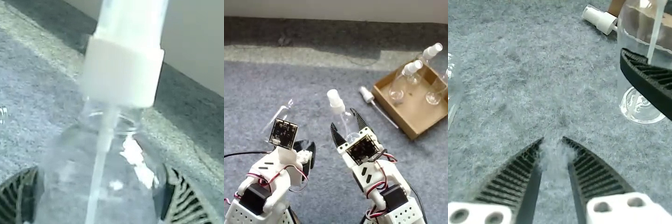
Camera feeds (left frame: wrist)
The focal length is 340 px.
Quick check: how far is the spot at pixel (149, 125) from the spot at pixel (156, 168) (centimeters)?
roughly 25.6 centimeters

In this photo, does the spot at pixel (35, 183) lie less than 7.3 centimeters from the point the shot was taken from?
No.

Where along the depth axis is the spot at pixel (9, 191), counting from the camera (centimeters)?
Estimated at 10.2 centimeters.

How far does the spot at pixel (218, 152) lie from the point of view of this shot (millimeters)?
Depth: 364 millimeters.

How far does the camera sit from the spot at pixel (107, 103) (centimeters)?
About 9.6 centimeters from the camera.

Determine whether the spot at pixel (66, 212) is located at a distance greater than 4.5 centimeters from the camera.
Yes.

